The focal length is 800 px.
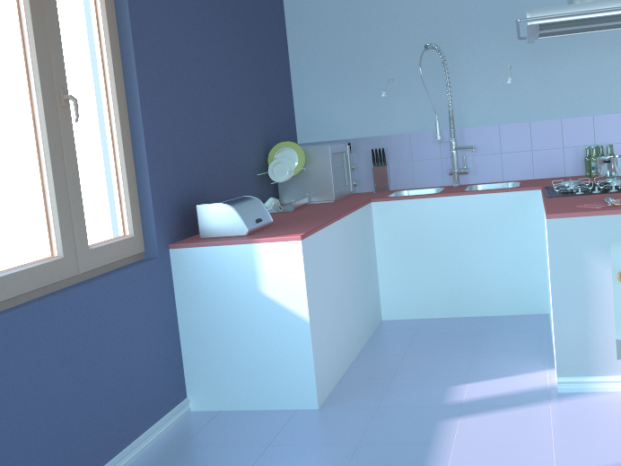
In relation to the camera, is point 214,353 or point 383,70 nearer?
point 214,353

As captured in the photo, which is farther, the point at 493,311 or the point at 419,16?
the point at 419,16

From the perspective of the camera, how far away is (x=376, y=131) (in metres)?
5.34

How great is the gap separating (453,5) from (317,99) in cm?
109

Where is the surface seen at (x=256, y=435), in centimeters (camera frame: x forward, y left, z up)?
(320, 22, -81)

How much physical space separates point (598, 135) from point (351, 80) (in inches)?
64.7

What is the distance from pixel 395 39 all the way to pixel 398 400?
2.70 metres

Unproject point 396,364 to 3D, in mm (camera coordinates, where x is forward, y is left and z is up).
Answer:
(3936, -425, -653)

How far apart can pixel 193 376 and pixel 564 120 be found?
290 cm

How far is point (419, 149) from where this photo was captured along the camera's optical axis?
5.27 metres

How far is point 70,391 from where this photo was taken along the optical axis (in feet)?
8.94

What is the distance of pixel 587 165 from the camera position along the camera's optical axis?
4.80 meters

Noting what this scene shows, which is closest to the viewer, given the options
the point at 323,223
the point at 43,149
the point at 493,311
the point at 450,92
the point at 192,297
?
the point at 43,149

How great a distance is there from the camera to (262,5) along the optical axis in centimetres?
495

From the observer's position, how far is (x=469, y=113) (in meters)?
5.16

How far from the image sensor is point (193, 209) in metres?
3.77

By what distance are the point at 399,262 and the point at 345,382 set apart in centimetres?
124

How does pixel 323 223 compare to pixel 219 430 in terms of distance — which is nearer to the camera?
pixel 219 430

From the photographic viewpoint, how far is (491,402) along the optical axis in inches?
129

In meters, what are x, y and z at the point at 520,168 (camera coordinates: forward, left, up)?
(5.11, -1.36, 0.42)

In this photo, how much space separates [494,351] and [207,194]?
5.37ft

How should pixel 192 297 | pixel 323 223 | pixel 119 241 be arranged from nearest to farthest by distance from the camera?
pixel 119 241, pixel 192 297, pixel 323 223

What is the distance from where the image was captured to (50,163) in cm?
277
